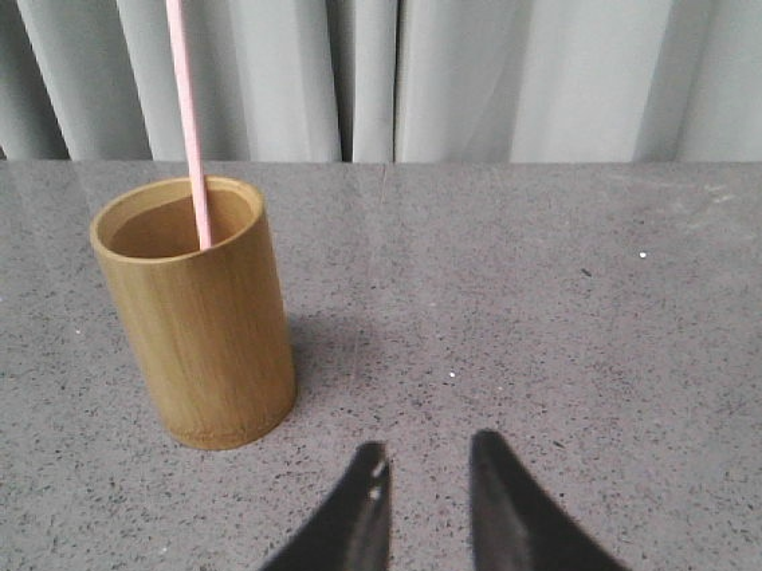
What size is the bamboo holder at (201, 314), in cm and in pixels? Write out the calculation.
Real size ≈ 14.6 cm
Edges: (169, 179), (220, 448)
Size in pixels = √((220 − 169)² + (448 − 179)²) = 274 px
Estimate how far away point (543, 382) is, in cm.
40.8
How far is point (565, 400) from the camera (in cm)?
39.5
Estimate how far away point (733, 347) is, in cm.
43.2
